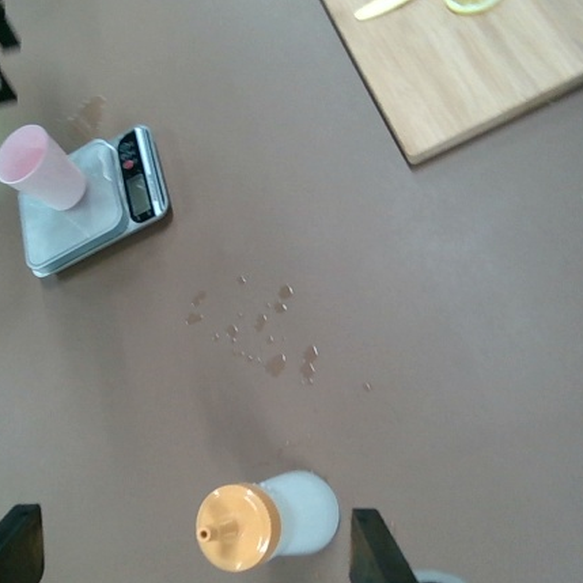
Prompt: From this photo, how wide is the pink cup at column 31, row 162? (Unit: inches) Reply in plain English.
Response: Roughly 2.6 inches.

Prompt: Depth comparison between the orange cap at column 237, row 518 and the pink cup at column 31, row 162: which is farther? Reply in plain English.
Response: That would be the pink cup.

